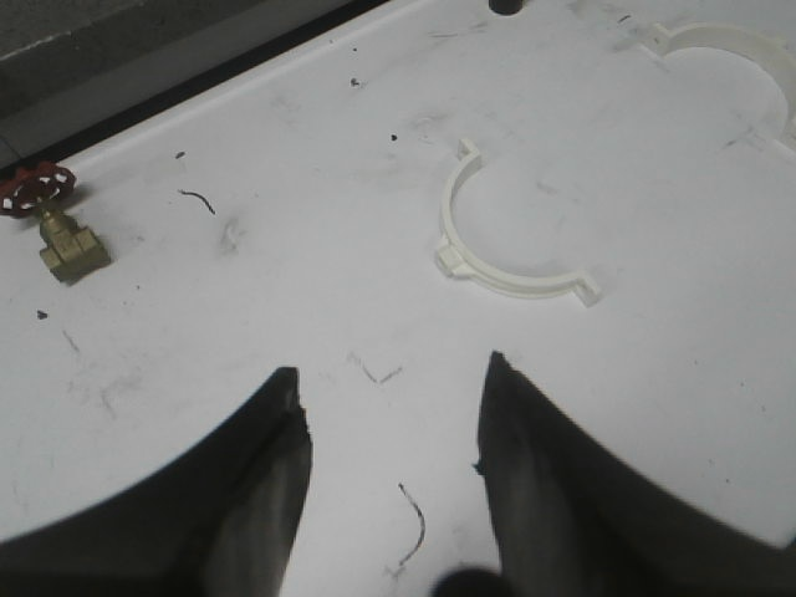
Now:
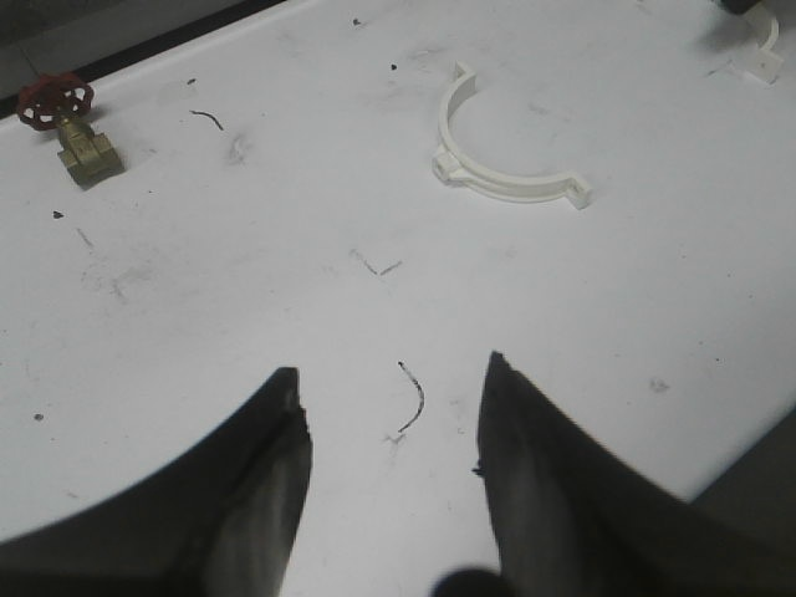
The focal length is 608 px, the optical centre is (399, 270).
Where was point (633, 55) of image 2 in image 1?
[646, 122]
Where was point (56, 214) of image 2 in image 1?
[40, 314]
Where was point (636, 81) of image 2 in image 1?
[648, 154]
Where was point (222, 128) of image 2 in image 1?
[212, 211]
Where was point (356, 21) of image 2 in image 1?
[354, 81]
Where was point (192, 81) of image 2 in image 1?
[180, 155]
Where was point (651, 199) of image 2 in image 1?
[663, 295]
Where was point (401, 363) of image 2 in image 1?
[401, 486]
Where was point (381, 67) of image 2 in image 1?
[380, 138]
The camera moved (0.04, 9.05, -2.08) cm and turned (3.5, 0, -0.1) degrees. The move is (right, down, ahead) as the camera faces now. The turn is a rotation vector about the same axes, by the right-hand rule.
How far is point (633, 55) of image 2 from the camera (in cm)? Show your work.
Same point in image 1: (646, 122)
Lens distortion: small
Corrected for the turn = (646, 122) rotated by (-3.5, 0, 0.1) degrees = (643, 161)
Parallax in y = 161 - 55 = 106 px
Pixels from centre = 161 - 270 = -109 px
Depth = (focal length * move down - pixels from centre * move ahead) / parallax = (608 * 9.05 - (-109) * (-2.08)) / 106 = (5502.4 - 226.72) / 106 = 5275.68 / 106 = 49.8 cm
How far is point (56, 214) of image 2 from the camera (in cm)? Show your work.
Same point in image 1: (40, 314)
Lens distortion: small
Corrected for the turn = (40, 314) rotated by (-3.5, 0, 0.1) degrees = (38, 351)
Parallax in y = 351 - 214 = 137 px
Pixels from centre = 351 - 270 = 81 px
Depth = (focal length * move down - pixels from centre * move ahead) / parallax = (608 * 9.05 - 81 * (-2.08)) / 137 = (5502.4 - (-168.48)) / 137 = 5670.88 / 137 = 41.4 cm
